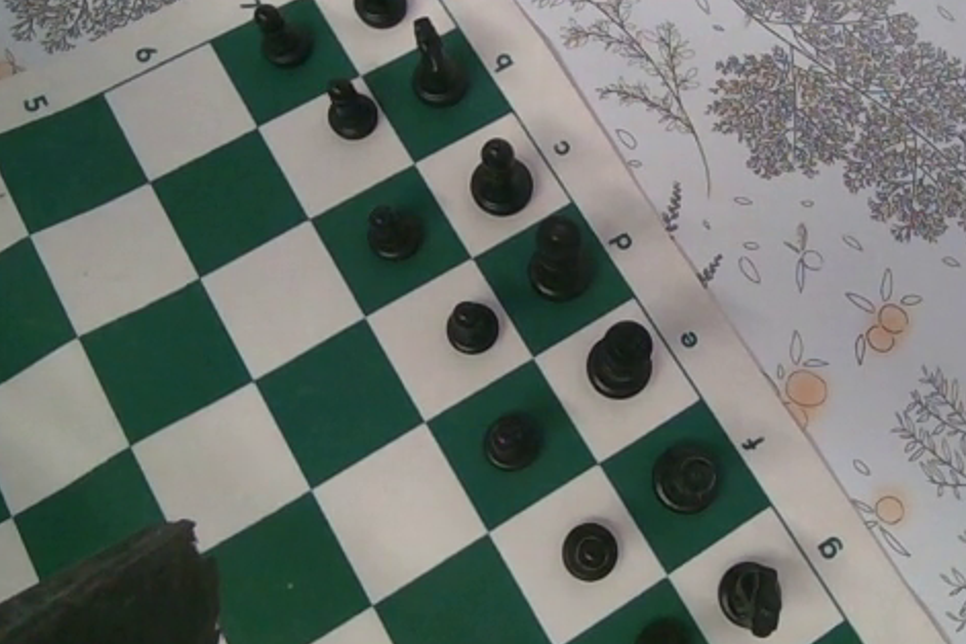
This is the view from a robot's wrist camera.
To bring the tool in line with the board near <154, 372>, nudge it left.
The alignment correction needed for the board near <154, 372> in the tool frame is 14 cm to the left and 7 cm down.
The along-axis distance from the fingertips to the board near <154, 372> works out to 14 cm.
